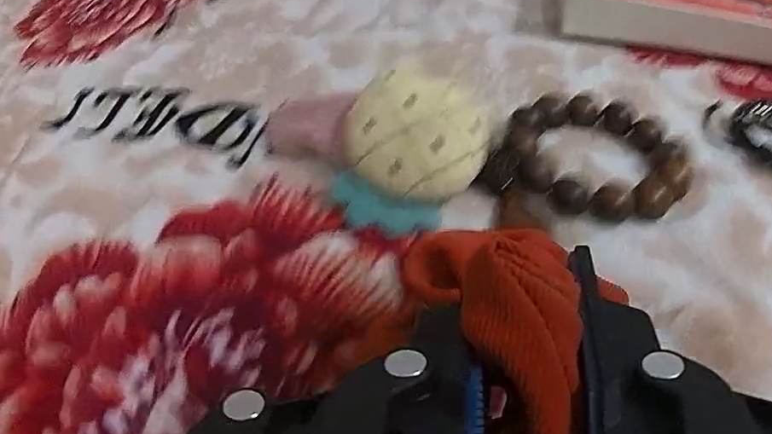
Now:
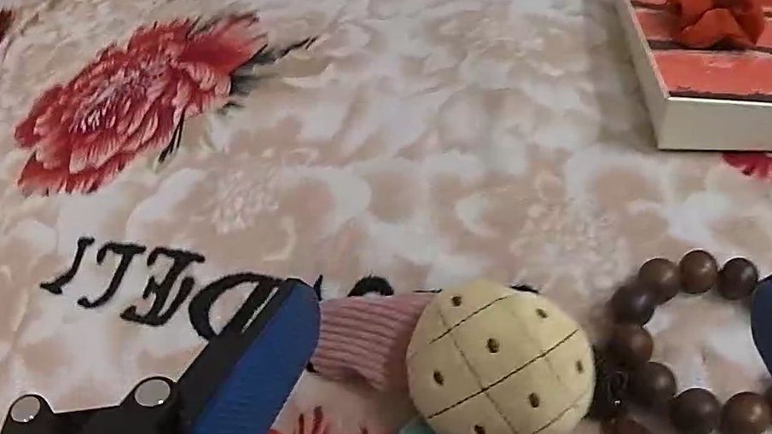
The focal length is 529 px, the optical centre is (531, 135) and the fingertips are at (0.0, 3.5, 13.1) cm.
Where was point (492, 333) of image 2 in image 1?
[412, 90]
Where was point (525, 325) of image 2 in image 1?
[436, 91]
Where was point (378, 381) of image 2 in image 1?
[322, 148]
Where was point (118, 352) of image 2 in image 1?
[107, 160]
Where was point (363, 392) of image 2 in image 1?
[311, 162]
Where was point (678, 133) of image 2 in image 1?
[580, 19]
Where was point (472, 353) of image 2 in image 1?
[395, 105]
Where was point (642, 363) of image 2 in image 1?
[529, 158]
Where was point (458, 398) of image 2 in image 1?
[380, 139]
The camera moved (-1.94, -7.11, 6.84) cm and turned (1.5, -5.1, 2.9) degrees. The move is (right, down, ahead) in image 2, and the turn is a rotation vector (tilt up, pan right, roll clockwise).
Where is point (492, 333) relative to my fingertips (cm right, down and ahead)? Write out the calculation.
In image 1: (412, 90)
Lens distortion: small
With the camera's turn undone = (412, 90) rotated by (-1.5, 5.1, -2.9) degrees = (459, 109)
Disparity in y = 109 - 333 = -224 px
Pixels from centre = 109 - 135 = -26 px
Depth = (focal length * move down - pixels from centre * move ahead) / disparity = (529 * (-7.11) - (-26) * 6.84) / (-224) = (-3761.19 - (-177.84)) / (-224) = -3583.35 / (-224) = 16.0 cm
Right of the camera ≈ -1.3 cm
Down from the camera ≈ 6.3 cm
Offset = (right, down, depth) - fingertips = (-1.3, 6.3, 16.0) - (0.0, 3.5, 13.1) = (-1.3, 2.8, 2.9) cm
If I closed now, would that point be between the fingertips? no
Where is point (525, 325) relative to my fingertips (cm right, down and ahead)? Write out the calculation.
In image 1: (436, 91)
Lens distortion: small
With the camera's turn undone = (436, 91) rotated by (-1.5, 5.1, -2.9) degrees = (482, 109)
Disparity in y = 109 - 325 = -216 px
Pixels from centre = 109 - 135 = -26 px
Depth = (focal length * move down - pixels from centre * move ahead) / disparity = (529 * (-7.11) - (-26) * 6.84) / (-216) = (-3761.19 - (-177.84)) / (-216) = -3583.35 / (-216) = 16.6 cm
Right of the camera ≈ -0.2 cm
Down from the camera ≈ 6.3 cm
Offset = (right, down, depth) - fingertips = (-0.2, 6.3, 16.6) - (0.0, 3.5, 13.1) = (-0.2, 2.8, 3.5) cm
If I closed now, would that point be between the fingertips? no
